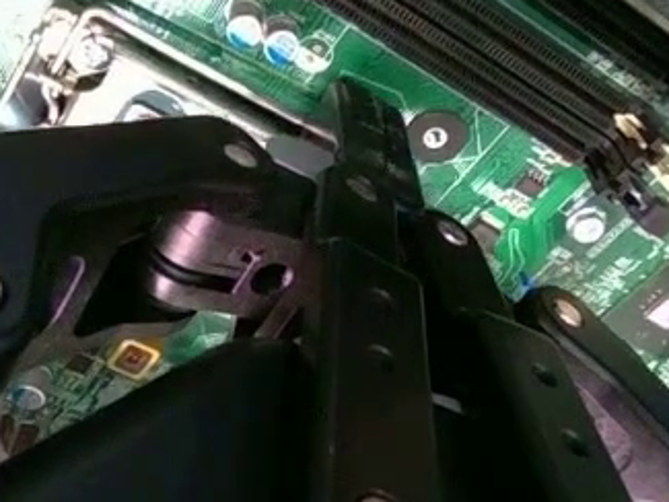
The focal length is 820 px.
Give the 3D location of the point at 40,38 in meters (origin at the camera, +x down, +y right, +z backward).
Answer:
(-0.039, -0.053, -0.142)

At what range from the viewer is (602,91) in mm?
149

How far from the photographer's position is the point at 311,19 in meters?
0.146

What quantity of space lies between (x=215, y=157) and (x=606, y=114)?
8.0cm

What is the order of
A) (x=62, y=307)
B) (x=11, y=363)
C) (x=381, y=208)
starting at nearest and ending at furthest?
1. (x=11, y=363)
2. (x=62, y=307)
3. (x=381, y=208)

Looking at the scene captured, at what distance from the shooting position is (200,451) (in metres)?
0.073

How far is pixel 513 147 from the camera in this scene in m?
0.163

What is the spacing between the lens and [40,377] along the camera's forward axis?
0.201m

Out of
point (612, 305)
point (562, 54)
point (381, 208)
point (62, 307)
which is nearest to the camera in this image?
point (62, 307)

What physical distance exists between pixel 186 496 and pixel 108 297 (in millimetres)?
45

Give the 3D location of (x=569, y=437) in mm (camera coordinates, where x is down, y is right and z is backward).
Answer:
(20, 25, -89)

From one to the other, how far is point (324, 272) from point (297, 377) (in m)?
0.016

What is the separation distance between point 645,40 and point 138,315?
9.7 centimetres

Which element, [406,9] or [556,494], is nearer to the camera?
[556,494]

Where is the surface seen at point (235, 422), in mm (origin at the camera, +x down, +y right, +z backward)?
(16, -9, -78)

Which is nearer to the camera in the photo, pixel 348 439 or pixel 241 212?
pixel 348 439

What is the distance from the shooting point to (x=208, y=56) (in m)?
0.148

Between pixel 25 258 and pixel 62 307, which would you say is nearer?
pixel 25 258

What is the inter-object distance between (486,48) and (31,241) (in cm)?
9.1

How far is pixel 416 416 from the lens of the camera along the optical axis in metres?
0.080

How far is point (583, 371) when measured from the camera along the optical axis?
4.54 inches

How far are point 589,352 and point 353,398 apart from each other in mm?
51

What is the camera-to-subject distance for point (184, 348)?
19.8 centimetres
